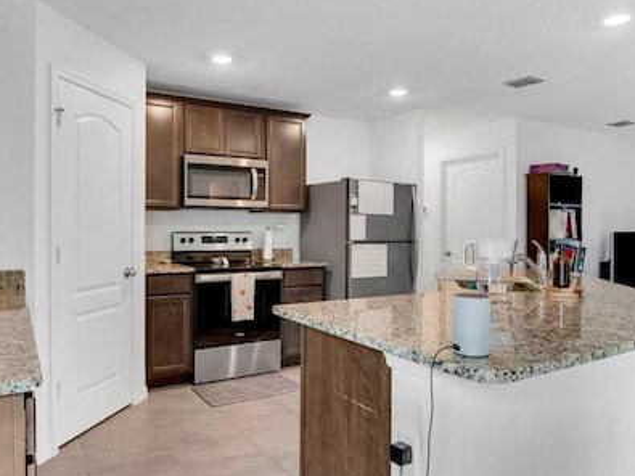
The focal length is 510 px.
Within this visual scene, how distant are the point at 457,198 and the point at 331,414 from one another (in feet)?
14.4

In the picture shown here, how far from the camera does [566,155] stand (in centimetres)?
593

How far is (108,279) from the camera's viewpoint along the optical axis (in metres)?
3.18

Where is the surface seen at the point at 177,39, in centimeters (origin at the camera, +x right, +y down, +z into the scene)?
(-87, -123, 308)

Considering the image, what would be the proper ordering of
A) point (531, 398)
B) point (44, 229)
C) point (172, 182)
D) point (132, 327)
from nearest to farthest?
point (531, 398) < point (44, 229) < point (132, 327) < point (172, 182)

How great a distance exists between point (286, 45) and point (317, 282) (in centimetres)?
214

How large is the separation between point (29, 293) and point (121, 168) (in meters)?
1.07

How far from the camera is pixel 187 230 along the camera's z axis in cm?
446

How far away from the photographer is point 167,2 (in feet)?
8.45

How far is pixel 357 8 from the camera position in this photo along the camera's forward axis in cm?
270

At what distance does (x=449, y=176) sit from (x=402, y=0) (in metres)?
3.70

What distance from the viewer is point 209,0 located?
8.43 feet

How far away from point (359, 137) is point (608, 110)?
2.38 metres

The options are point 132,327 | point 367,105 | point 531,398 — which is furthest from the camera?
point 367,105

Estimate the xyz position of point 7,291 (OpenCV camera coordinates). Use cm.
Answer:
(-154, 27, 244)

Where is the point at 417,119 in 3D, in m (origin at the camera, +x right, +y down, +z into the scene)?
(0.96, -1.16, 5.04)

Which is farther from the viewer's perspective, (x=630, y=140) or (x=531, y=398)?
(x=630, y=140)

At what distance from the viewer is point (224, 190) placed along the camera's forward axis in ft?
14.2

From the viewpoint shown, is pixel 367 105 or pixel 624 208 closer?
pixel 367 105

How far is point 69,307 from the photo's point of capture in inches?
112

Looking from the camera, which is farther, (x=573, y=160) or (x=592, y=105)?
(x=573, y=160)

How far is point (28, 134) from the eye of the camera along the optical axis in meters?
2.53

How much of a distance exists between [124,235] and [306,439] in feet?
6.17
